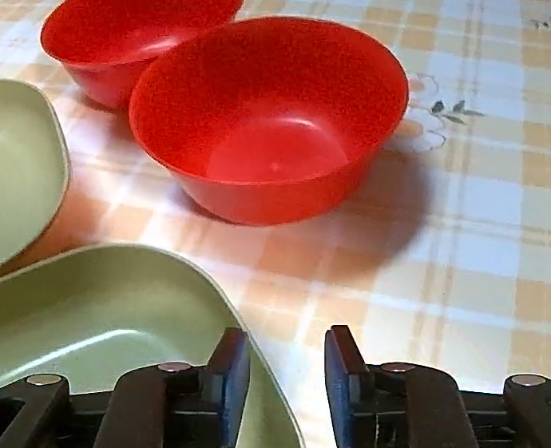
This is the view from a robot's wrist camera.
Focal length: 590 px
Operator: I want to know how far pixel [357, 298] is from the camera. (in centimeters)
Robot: approximately 23.8cm
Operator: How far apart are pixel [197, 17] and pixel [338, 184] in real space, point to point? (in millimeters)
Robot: approximately 187mm
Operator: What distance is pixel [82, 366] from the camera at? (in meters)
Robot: approximately 0.206m
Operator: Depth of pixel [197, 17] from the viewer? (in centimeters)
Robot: approximately 35.7cm
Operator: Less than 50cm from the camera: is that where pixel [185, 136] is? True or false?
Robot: true
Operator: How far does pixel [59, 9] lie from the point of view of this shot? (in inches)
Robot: approximately 13.0in
